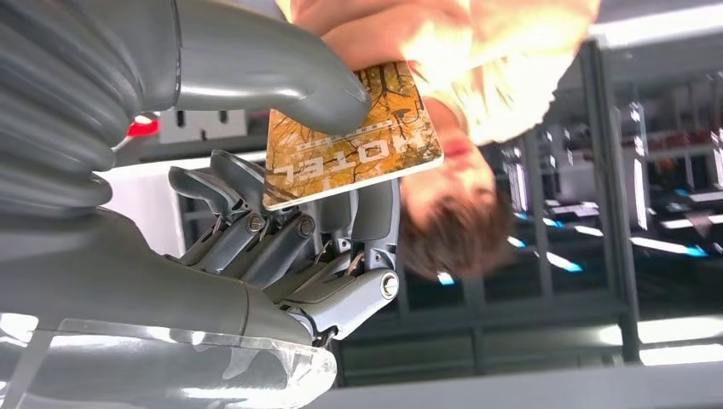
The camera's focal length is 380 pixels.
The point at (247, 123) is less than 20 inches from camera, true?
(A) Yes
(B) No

(B) No

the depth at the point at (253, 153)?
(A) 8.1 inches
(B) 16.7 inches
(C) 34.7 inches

(C) 34.7 inches

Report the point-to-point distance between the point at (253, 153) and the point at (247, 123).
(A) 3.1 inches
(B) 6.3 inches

(A) 3.1 inches

